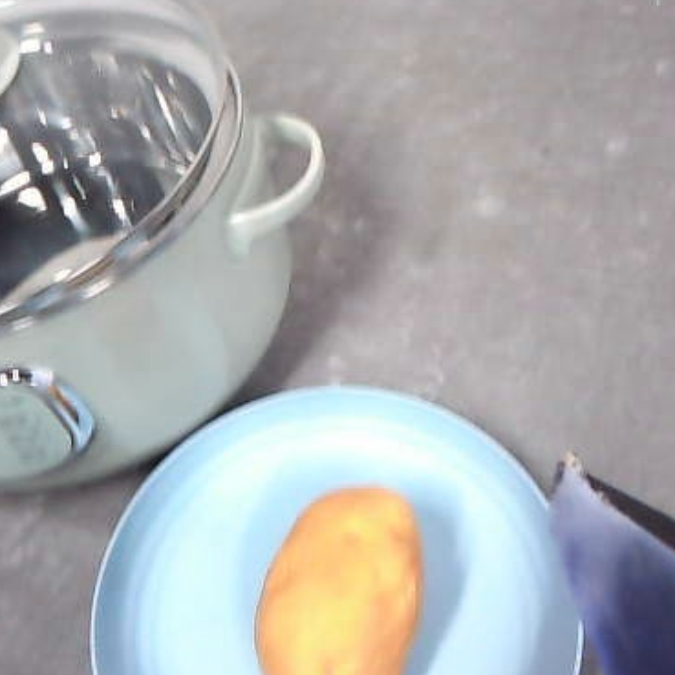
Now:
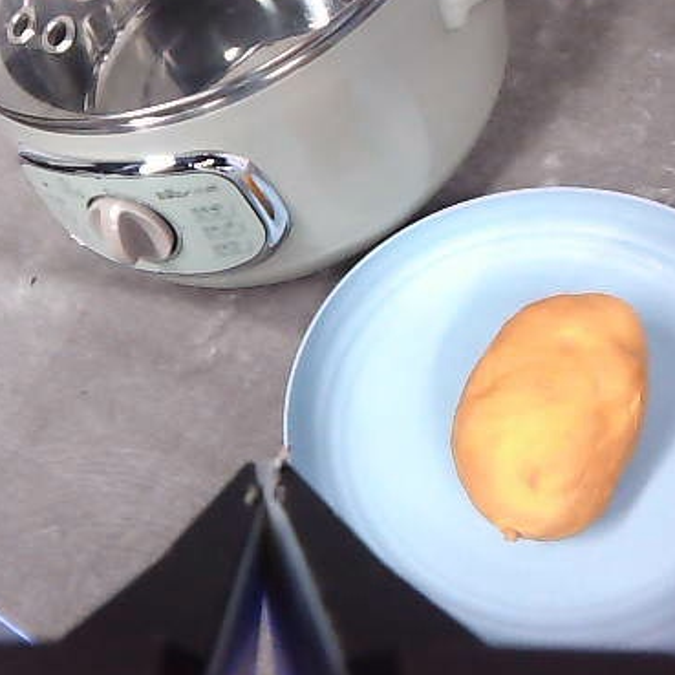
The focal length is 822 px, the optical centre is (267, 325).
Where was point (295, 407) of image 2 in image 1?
[103, 612]
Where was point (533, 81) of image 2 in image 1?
[315, 291]
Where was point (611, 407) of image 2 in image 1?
[391, 595]
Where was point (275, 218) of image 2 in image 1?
[80, 425]
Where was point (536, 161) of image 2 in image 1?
[322, 362]
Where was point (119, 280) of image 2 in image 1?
out of view
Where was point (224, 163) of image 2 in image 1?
[29, 378]
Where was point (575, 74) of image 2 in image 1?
[350, 286]
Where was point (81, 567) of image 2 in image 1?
out of view
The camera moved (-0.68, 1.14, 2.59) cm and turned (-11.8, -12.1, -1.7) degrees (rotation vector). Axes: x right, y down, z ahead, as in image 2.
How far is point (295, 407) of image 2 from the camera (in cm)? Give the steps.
Same point in image 1: (103, 612)
Lens distortion: small
With the camera's turn undone = (103, 612) rotated by (11.8, 12.1, 1.7) degrees = (277, 426)
Disparity in y = 426 - 407 = 19 px
Pixels from centre = 426 - 325 = 101 px
Depth = (focal length * move down - pixels from centre * move ahead) / disparity = (822 * 1.14 - 101 * 2.59) / 19 = (937.08 - 261.59) / 19 = 675.49 / 19 = 35.6 cm
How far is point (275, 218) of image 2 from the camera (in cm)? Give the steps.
Same point in image 1: (80, 425)
Lens distortion: small
With the camera's turn undone = (80, 425) rotated by (11.8, 12.1, 1.7) degrees = (257, 251)
Disparity in y = 251 - 218 = 33 px
Pixels from centre = 251 - 325 = -74 px
Depth = (focal length * move down - pixels from centre * move ahead) / disparity = (822 * 1.14 - (-74) * 2.59) / 33 = (937.08 - (-191.66)) / 33 = 1128.74 / 33 = 34.2 cm
